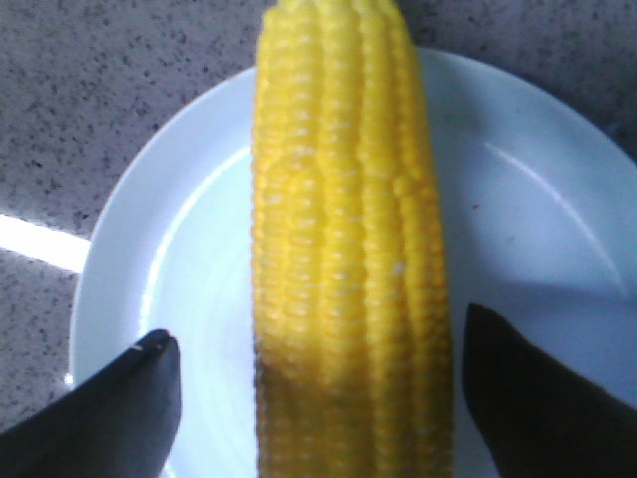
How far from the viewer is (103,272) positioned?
169mm

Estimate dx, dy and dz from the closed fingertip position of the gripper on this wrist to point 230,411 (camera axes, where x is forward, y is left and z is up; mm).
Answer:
(47, 31, -29)

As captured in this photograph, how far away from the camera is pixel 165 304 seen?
17.3 cm

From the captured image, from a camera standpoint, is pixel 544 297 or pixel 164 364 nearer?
pixel 164 364

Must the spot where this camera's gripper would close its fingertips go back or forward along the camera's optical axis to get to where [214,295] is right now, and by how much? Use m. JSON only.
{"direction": "forward", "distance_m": 0.050}

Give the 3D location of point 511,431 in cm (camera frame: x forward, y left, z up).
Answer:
(9.5, -3.8, -3.9)

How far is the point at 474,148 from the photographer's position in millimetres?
133

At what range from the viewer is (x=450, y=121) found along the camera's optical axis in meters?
0.132

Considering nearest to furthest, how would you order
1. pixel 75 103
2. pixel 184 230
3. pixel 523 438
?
pixel 523 438 < pixel 184 230 < pixel 75 103

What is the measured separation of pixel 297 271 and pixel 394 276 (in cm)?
2.0

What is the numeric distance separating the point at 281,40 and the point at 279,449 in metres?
0.089

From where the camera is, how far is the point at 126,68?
0.617 ft

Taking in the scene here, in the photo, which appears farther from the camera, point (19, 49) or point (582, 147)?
point (19, 49)

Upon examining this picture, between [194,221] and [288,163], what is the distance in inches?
2.91

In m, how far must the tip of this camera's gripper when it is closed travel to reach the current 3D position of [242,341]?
0.054

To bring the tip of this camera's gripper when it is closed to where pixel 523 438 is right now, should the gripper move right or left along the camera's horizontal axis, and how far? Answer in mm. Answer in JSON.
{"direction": "right", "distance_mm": 35}

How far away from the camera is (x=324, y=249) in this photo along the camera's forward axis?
10.0cm

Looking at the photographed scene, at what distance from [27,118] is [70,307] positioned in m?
0.081

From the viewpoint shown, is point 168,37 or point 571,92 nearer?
point 571,92

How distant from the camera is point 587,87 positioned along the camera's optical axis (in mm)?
130

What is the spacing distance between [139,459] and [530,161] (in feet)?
0.367

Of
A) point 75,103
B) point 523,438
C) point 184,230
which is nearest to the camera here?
point 523,438

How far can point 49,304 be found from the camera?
0.198m

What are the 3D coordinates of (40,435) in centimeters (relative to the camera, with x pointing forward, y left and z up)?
(7.3, 4.1, -3.1)

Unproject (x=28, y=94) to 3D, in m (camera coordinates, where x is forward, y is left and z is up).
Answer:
(0.206, 0.120, 0.056)

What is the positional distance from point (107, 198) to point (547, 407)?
6.50 inches

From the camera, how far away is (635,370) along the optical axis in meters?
0.120
